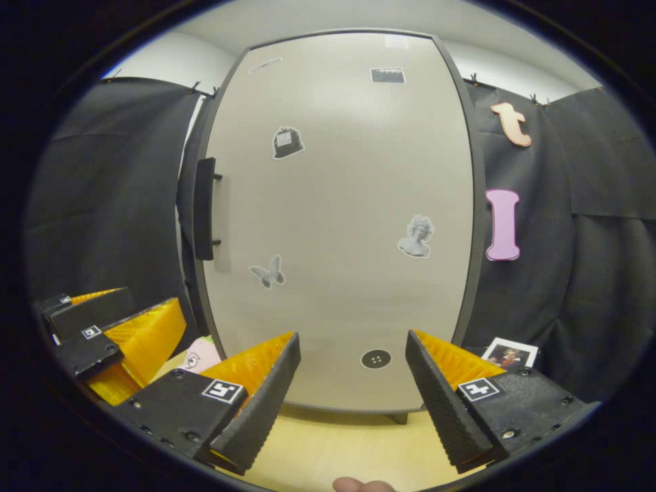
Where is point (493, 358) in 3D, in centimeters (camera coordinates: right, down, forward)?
(42.1, 33.2, 37.5)

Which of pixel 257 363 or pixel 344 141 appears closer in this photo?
pixel 257 363

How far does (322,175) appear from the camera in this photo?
0.688ft

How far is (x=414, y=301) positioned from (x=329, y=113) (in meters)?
0.25

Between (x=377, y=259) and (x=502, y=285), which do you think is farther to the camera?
(x=502, y=285)

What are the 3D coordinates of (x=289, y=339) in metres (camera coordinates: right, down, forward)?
(-0.027, 0.072, 0.135)

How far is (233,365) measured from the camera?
9.4 centimetres

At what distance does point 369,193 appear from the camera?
20.6cm

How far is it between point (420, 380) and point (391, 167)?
205 millimetres

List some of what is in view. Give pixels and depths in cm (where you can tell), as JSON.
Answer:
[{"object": "cabinet door", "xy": [339, 225], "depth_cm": 21.3}, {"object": "tabletop", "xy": [333, 444]}]

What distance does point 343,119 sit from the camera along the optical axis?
200 millimetres

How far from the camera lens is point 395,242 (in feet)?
0.68

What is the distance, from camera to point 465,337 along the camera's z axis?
0.66 meters

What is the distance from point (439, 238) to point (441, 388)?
171 millimetres

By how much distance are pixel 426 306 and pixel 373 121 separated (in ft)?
0.77

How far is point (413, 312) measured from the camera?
0.699 ft

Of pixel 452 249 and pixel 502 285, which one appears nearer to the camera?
pixel 452 249

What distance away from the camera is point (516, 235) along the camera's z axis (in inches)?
22.97
